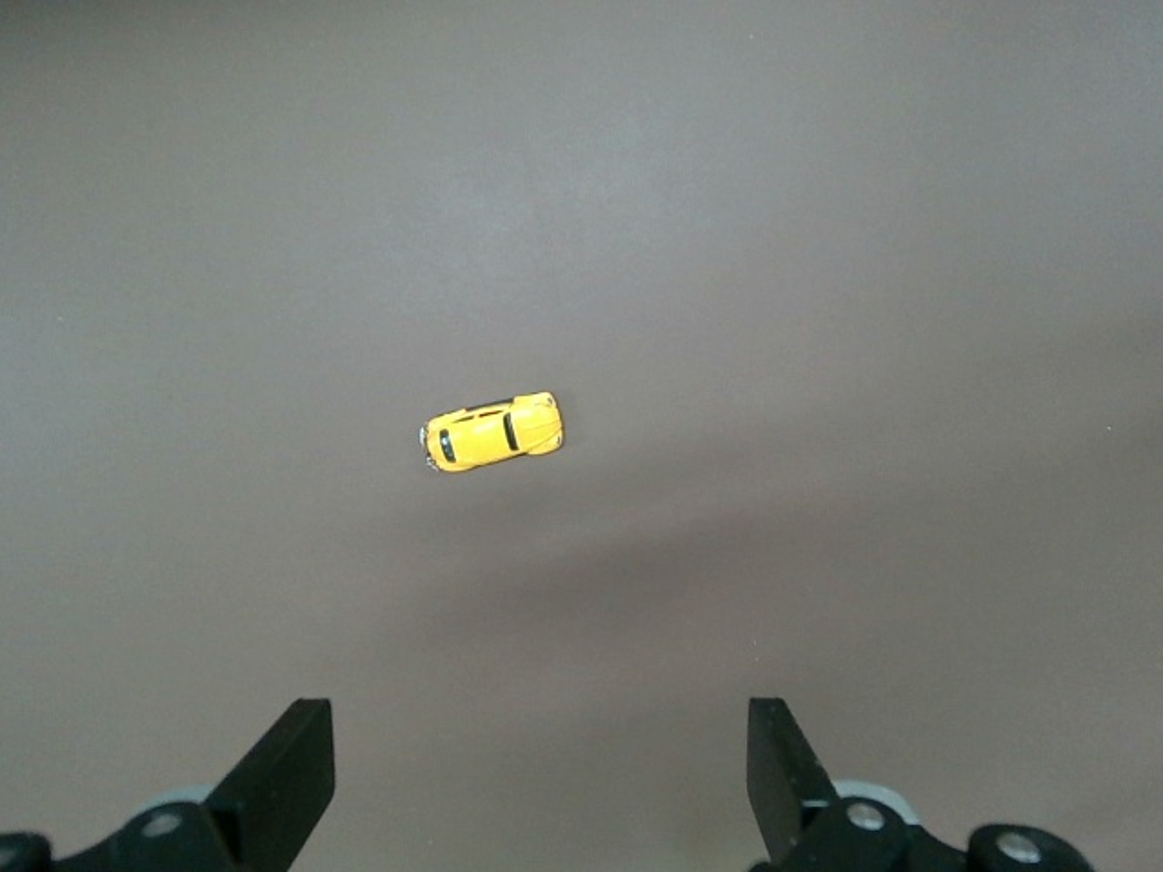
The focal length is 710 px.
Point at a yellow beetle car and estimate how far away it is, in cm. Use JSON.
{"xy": [493, 429], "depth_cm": 53.5}
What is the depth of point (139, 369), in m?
0.55
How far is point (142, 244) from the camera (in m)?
0.54
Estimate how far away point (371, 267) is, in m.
0.54
